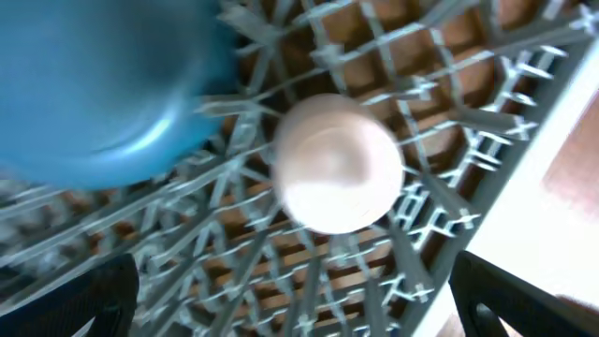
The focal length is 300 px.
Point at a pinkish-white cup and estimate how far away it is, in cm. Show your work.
Position in the image: (338, 164)
Edge pixels: (286, 213), (378, 121)
Span in the image = sqrt((378 - 286)^2 + (213 - 121)^2) = 130 px
Actual span: about 6.0 cm
Distance = focal length * actual span / span in the image = 300 * 6.0 / 130 = 13.8 cm
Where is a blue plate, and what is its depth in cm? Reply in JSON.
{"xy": [103, 84], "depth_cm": 16.9}
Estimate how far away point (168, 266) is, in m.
0.293
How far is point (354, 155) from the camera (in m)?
0.131
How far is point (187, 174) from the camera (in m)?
0.255
